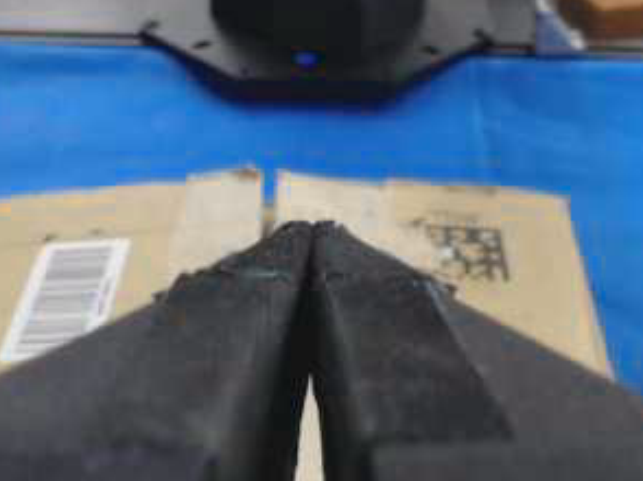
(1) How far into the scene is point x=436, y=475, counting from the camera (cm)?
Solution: 7 centimeters.
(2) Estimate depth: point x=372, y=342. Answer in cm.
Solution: 10 centimeters.
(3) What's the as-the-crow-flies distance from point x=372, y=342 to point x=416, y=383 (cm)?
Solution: 1 centimeter.
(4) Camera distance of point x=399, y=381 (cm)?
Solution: 9 centimeters.
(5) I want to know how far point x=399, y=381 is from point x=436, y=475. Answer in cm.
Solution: 2 centimeters.
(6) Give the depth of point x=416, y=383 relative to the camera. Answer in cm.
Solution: 9 centimeters.
